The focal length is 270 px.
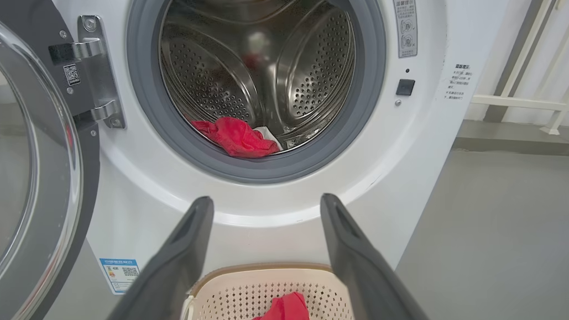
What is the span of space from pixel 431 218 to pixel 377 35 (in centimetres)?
73.2

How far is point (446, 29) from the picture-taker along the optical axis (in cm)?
33.6

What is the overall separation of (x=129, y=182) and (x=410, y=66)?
1.427 ft

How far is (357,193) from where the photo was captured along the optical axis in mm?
447

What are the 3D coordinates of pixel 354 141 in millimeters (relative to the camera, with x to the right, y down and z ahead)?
(107, -28, 421)

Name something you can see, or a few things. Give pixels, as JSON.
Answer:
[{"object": "door", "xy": [87, 183]}]

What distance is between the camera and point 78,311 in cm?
51.6

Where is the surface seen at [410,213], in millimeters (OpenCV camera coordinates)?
(222, 96, 477)

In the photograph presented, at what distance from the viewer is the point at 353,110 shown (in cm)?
39.5

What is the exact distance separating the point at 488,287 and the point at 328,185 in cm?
55.7

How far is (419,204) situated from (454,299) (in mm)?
338

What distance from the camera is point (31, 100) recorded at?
0.759ft

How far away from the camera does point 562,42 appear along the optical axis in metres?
1.283

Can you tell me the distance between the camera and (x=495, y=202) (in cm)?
98.9

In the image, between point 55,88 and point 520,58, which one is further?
point 520,58

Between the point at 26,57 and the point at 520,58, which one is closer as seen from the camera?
the point at 26,57

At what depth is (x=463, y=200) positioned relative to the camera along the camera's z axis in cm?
98.7
